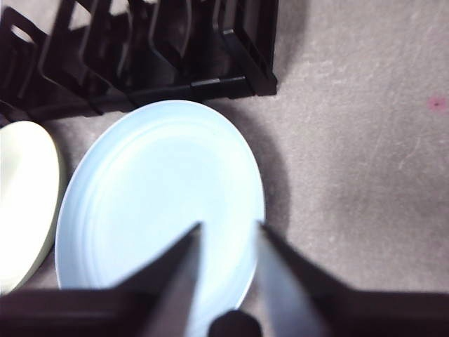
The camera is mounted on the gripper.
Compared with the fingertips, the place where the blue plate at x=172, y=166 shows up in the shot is higher.
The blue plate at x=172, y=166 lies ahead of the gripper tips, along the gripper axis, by 6 in.
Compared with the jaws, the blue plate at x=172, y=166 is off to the left.
